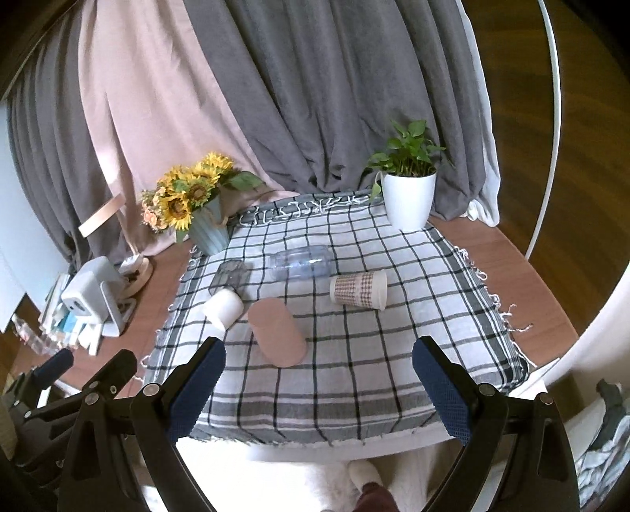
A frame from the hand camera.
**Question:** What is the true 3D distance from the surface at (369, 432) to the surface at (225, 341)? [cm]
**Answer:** My estimate is 30.2 cm.

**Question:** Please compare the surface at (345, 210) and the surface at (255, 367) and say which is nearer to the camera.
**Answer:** The closer one is the surface at (255, 367).

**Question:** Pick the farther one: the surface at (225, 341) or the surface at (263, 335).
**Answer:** That would be the surface at (225, 341).

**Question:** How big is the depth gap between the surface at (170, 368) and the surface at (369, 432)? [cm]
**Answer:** Close to 10.0 cm.

